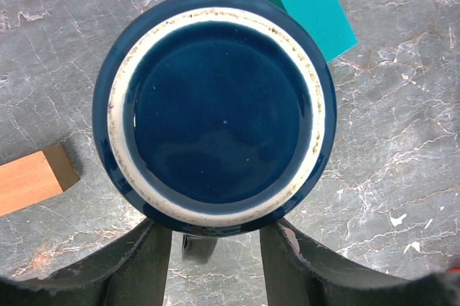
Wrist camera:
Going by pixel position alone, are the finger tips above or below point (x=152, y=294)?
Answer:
Above.
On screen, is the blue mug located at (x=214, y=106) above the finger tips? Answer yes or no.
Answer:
Yes.
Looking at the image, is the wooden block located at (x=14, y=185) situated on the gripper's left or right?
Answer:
Left.
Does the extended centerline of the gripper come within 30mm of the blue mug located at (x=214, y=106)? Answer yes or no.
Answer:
No.
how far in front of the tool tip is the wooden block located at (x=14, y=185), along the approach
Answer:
1.7cm.
